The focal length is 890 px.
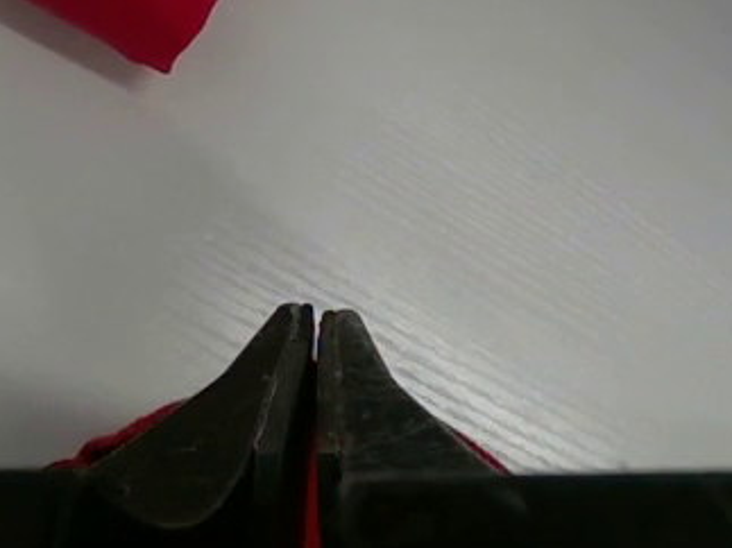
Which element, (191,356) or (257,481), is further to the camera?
(191,356)

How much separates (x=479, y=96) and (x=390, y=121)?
0.037 m

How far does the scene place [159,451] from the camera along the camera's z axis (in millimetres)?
86

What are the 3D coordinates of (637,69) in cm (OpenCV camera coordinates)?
(10.8, -8.2, 35.0)

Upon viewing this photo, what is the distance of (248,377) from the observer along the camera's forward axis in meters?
0.108

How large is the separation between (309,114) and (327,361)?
19.2cm

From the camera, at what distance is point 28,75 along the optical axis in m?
0.265

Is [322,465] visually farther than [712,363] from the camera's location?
No

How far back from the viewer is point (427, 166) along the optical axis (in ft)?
1.013

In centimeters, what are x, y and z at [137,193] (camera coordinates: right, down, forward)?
(-7.1, -2.5, 27.1)

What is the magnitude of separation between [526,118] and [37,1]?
17.4 centimetres

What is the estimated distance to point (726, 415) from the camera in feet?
1.112

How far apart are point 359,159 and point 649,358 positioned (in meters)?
0.131

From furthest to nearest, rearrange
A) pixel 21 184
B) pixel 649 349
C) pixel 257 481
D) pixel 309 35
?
pixel 649 349, pixel 309 35, pixel 21 184, pixel 257 481

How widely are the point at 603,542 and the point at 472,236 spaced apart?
0.281 meters

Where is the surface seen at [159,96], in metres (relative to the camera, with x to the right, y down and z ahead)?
(-0.066, -0.057, 0.278)

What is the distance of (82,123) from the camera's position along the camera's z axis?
0.268m

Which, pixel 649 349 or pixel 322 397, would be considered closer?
pixel 322 397

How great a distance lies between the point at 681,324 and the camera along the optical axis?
0.338 m

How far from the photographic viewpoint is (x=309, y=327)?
0.135 metres

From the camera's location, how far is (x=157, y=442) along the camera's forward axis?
0.290 feet

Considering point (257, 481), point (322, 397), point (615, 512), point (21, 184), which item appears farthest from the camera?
point (21, 184)
